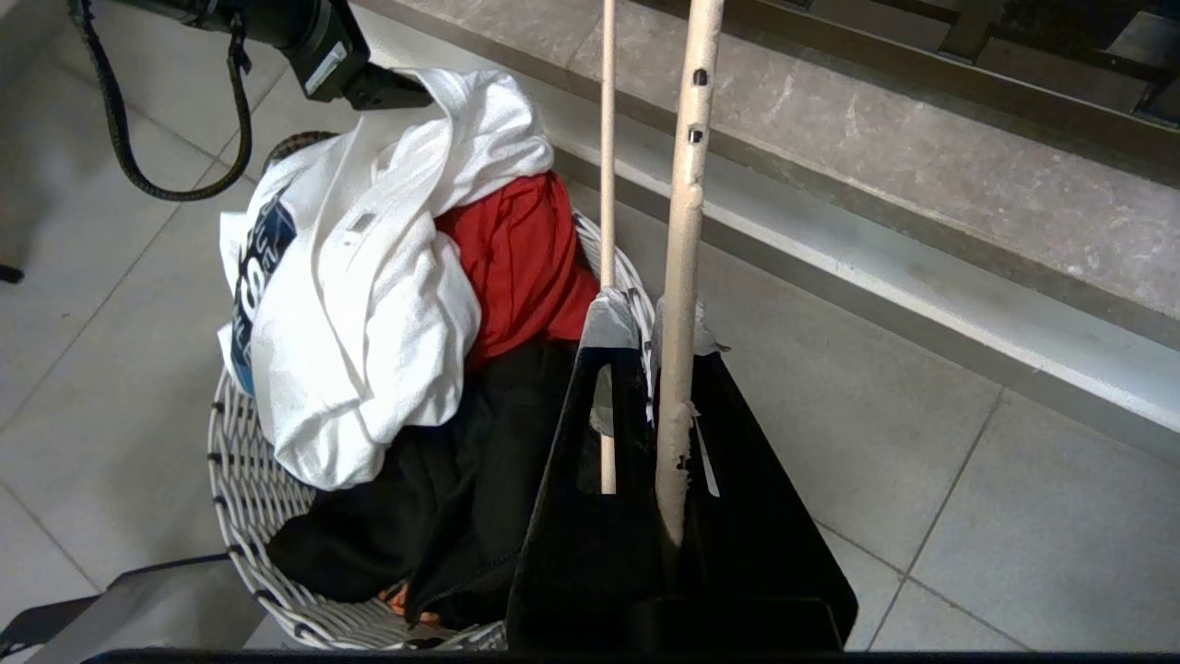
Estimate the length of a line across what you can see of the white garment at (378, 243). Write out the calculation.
Actual size ≈ 18.6 cm
Edge pixels: (311, 146), (463, 368)
Size in pixels = sqrt((463 - 311)^2 + (368 - 146)^2) = 269 px
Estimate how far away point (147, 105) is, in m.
1.116
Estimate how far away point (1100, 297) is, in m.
0.417
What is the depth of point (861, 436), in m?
0.674
